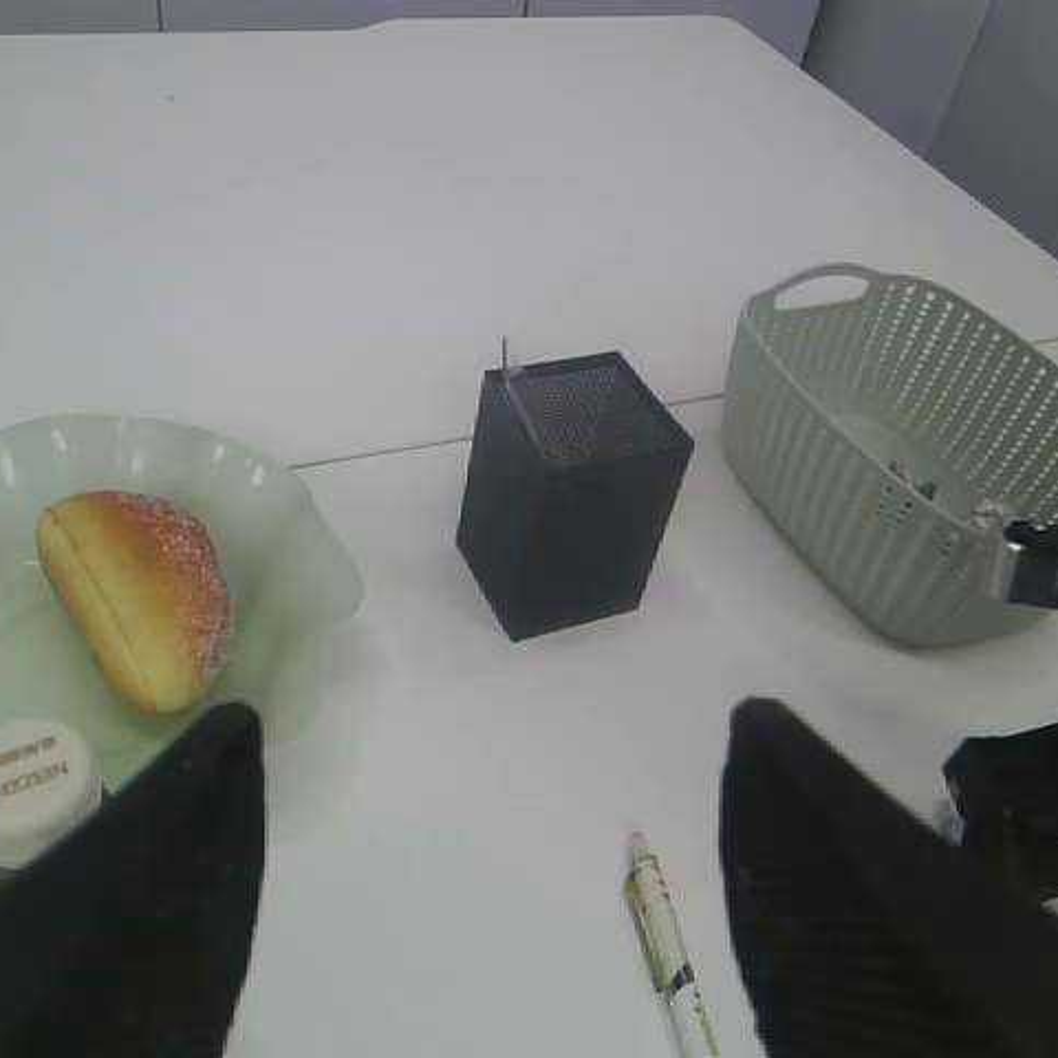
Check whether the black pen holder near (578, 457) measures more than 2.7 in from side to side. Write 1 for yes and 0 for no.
1
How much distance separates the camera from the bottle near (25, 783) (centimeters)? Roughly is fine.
25 cm.
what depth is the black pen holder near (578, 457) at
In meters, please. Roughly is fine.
0.45 m.
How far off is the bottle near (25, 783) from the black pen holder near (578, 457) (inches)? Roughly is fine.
10 in.
